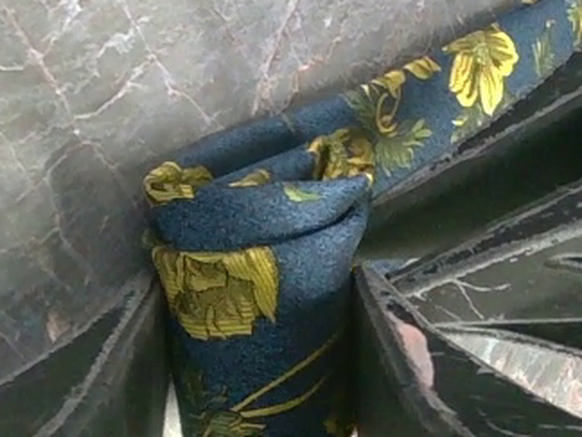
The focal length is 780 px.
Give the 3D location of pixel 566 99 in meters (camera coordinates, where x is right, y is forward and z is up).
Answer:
(0.054, 0.154, 0.023)

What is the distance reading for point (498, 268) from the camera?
0.153 metres

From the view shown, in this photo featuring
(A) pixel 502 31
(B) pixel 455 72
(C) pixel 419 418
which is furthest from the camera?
(A) pixel 502 31

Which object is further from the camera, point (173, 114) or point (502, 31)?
point (502, 31)

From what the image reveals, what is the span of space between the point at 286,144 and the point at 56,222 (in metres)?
0.055

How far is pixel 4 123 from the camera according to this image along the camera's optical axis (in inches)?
4.97

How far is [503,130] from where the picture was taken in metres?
0.157

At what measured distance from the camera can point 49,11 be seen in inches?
5.18

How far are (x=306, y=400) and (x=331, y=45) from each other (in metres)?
0.095

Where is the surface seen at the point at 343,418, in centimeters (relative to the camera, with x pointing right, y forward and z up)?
(1.0, 14.5, -3.7)

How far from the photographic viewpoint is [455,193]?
0.528 feet

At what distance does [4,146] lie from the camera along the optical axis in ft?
0.415

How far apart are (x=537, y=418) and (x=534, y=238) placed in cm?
7.0

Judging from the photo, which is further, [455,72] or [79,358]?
[455,72]

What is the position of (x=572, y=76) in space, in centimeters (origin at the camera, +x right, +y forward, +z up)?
(5.6, 15.6, 2.8)

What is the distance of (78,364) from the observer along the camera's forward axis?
0.096 meters

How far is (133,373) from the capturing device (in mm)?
99

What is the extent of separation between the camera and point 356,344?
13.4 cm

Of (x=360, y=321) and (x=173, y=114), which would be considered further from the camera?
(x=173, y=114)

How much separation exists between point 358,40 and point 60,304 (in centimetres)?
10.9

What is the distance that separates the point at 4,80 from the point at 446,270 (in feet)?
0.285

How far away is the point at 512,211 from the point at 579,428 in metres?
0.093

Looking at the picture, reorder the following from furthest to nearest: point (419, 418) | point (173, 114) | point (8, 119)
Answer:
point (173, 114)
point (8, 119)
point (419, 418)
